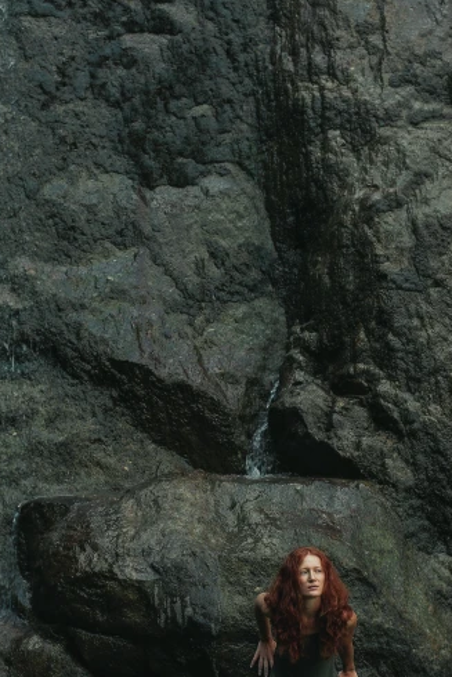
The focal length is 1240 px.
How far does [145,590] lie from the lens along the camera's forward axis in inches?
268

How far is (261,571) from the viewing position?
6844 mm

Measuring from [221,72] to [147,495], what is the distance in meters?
3.37

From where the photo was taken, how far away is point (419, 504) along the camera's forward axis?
7.54 m

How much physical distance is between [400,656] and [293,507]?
1025 millimetres

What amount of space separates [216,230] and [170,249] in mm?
358

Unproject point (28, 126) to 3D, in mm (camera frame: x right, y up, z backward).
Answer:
(-1378, 1477, -8807)

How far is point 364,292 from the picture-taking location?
795 cm

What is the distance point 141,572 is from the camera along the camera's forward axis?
22.4 ft

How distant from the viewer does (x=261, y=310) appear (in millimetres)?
8660

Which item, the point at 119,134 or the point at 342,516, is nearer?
the point at 342,516

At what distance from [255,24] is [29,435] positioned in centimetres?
336

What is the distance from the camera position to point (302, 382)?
319 inches

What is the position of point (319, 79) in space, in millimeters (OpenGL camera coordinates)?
(645, 1772, -8601)

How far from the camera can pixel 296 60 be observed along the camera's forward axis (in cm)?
873

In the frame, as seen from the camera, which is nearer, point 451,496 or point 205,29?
point 451,496

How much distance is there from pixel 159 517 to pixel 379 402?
1.61 meters

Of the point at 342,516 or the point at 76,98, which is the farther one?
the point at 76,98

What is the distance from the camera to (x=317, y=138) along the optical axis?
8532 mm

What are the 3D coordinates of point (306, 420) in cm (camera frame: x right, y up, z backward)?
(51, -52, -785)

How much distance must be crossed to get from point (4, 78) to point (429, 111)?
2.96 meters
